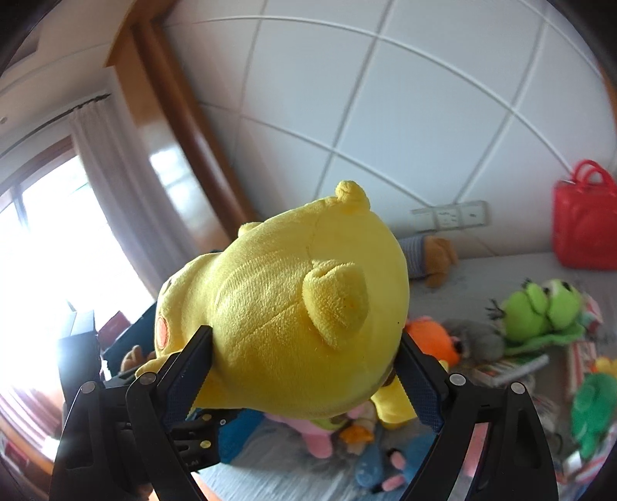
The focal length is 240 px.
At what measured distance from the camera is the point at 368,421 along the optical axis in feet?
1.166

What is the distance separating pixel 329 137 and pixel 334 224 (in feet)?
2.324

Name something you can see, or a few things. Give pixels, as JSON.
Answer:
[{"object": "green toy", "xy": [544, 308]}]

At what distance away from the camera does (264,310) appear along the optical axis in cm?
8.9

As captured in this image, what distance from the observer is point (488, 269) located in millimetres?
553

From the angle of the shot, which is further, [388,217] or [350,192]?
[388,217]

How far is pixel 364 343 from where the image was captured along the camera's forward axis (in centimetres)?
8.3

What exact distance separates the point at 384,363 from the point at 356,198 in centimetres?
7.8

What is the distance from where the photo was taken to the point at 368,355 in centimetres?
8.3

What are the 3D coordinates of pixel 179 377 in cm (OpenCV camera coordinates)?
(-4.5, 4.1, 7.0)

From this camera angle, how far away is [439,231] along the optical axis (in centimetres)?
67.8

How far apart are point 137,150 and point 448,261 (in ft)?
6.352

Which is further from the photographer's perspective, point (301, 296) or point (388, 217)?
point (388, 217)

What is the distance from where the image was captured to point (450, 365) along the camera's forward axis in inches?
14.99

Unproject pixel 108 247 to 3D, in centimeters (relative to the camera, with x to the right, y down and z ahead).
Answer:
(-143.5, -11.9, 131.3)

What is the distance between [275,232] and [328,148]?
714 mm

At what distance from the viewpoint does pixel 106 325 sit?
1.234 metres

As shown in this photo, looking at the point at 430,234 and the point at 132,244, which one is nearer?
the point at 430,234
